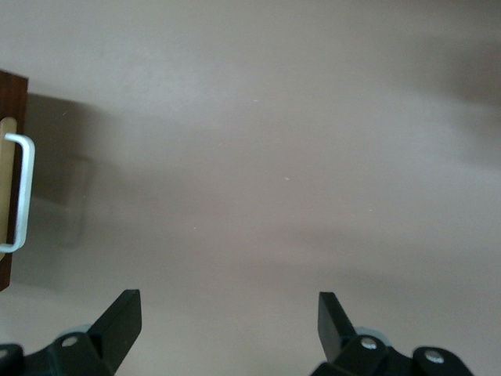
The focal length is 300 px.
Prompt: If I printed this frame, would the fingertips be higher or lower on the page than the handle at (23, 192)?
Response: In the frame, the fingertips appear lower than the handle at (23, 192).

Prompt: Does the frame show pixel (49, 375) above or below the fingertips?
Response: In the frame, pixel (49, 375) is below the fingertips.

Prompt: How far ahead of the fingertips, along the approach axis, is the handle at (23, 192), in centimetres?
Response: Looks like 25.5 centimetres.

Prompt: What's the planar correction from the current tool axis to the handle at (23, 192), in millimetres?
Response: You'd move 300 millimetres left and 26 millimetres up.

